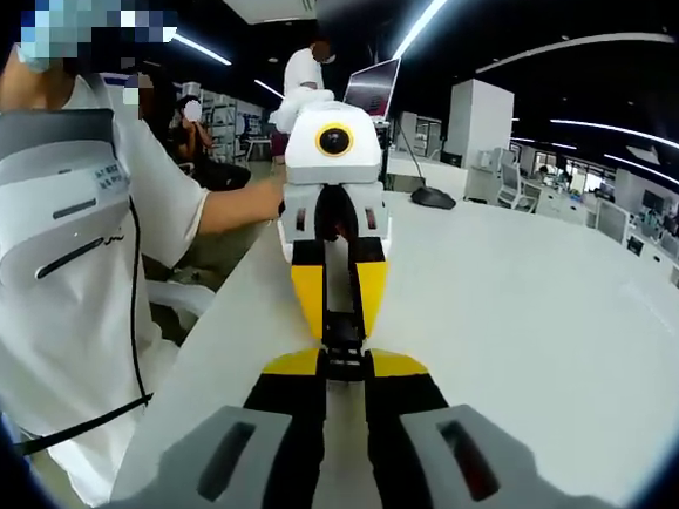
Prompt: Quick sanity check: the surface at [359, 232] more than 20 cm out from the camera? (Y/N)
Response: N

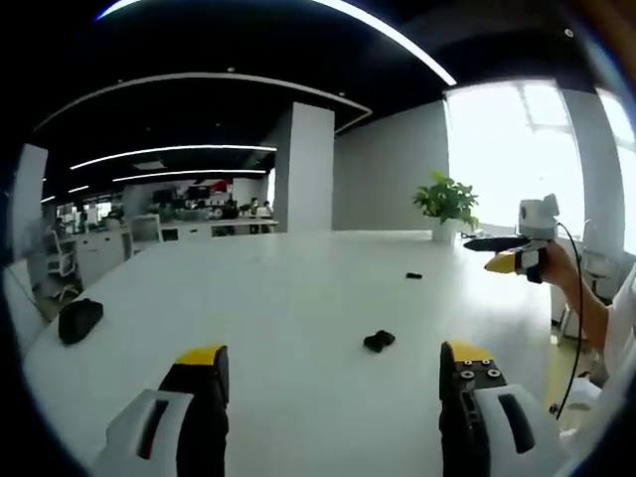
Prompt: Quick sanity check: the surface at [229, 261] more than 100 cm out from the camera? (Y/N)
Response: N

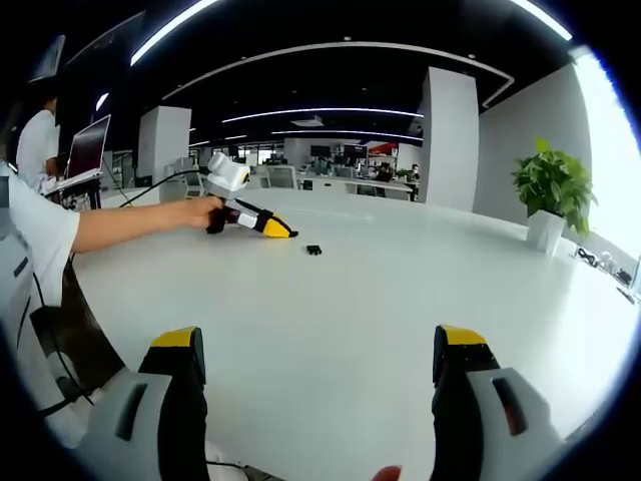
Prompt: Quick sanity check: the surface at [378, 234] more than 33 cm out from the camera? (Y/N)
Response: Y

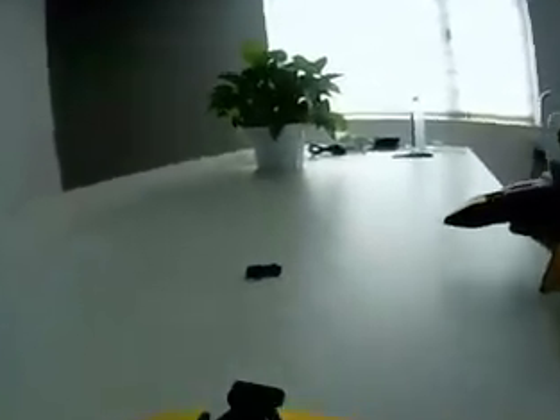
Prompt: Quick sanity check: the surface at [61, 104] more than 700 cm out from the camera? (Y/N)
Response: N

